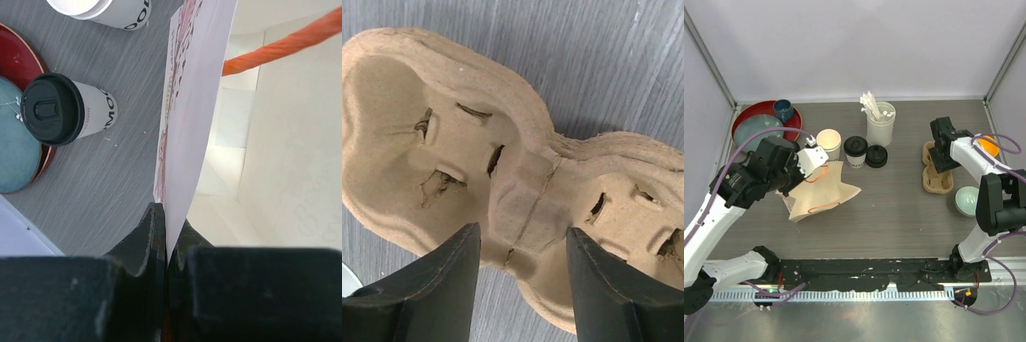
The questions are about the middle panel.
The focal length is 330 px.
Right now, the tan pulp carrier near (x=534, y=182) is 3cm from the gripper tips.
